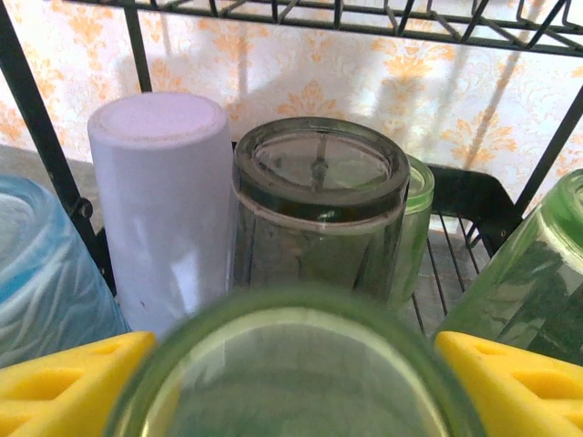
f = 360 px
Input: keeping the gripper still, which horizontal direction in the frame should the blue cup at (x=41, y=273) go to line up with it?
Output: right
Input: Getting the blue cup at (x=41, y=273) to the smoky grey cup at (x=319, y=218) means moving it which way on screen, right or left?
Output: right
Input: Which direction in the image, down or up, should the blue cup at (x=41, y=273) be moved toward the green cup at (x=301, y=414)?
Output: down
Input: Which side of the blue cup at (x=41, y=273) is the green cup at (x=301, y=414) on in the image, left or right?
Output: right
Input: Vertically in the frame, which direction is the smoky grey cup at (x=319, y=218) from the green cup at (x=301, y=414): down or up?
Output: up
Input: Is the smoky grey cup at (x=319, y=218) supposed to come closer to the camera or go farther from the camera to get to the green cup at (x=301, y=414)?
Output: closer
